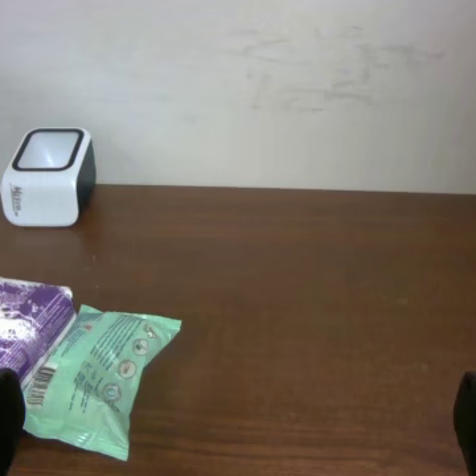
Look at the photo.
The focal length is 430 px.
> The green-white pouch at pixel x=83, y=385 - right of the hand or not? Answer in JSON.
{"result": false}
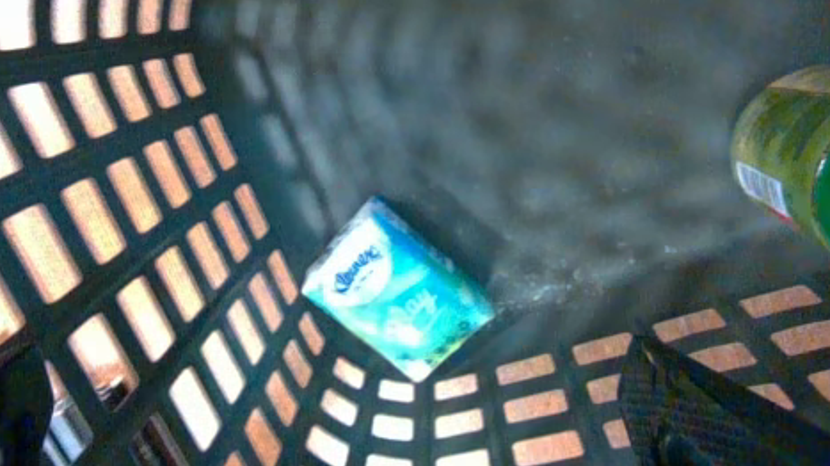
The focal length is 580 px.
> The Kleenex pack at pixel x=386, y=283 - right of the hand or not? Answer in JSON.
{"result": true}
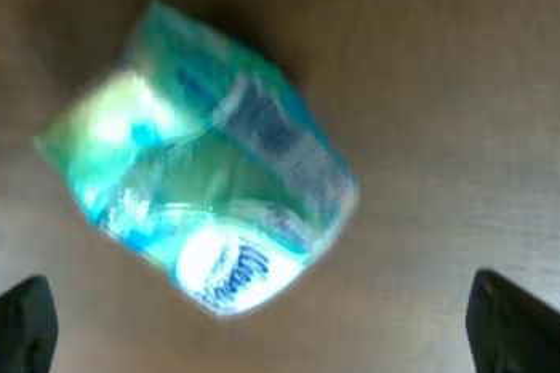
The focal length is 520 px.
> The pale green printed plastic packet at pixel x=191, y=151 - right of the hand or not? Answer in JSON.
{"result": false}
